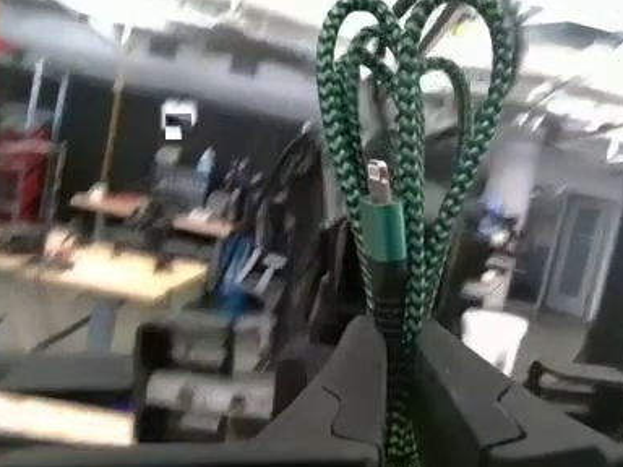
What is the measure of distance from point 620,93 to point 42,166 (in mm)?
4787

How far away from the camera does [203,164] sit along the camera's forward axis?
4.49 metres

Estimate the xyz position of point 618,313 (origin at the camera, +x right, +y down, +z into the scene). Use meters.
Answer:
(0.345, 0.090, 0.559)

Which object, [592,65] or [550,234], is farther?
[550,234]

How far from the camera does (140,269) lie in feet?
6.98

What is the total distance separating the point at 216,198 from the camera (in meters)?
4.46

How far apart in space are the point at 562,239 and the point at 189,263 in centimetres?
323.5

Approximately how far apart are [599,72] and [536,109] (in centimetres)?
53.9

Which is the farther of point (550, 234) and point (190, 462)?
point (550, 234)

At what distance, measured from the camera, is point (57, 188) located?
14.945ft

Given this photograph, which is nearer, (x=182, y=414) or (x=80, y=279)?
(x=182, y=414)

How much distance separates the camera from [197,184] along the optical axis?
448.0cm

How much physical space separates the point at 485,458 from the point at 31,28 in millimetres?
5401

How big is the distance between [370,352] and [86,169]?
489.0 centimetres

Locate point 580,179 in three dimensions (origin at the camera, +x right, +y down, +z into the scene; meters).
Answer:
(2.257, -0.459, 4.267)

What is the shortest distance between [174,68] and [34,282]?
318.4cm

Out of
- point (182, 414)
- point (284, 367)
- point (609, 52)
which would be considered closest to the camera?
point (284, 367)

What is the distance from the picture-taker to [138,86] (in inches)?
179.18

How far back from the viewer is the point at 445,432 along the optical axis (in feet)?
0.24

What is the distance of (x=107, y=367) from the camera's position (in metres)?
1.32

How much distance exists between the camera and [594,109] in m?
4.23

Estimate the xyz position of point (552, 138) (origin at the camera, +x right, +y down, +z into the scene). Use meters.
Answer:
(2.028, -0.800, 4.303)

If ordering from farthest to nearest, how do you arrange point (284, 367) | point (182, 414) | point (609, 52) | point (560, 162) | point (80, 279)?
point (560, 162) > point (609, 52) > point (80, 279) > point (182, 414) > point (284, 367)
